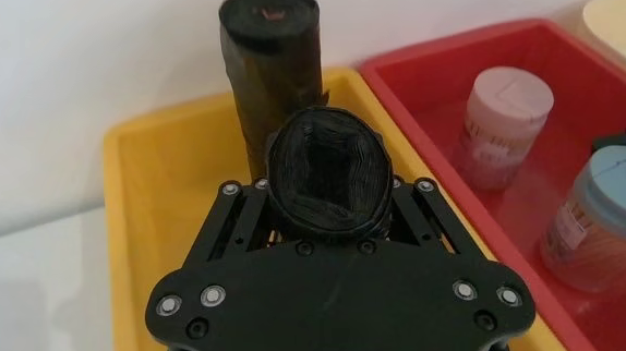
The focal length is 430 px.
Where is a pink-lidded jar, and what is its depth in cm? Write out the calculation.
Position in the image: (510, 101)
Endpoints: (465, 114), (532, 144)
Apparent size = √((532 − 465)² + (144 − 114)²) = 73 px
Real size ≈ 4.7 cm
Depth = focal length × real size / apparent size = 430 × 4.7 / 73 = 27.7 cm
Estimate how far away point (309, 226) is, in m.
0.120
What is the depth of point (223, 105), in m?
0.299
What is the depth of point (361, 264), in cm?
10.7
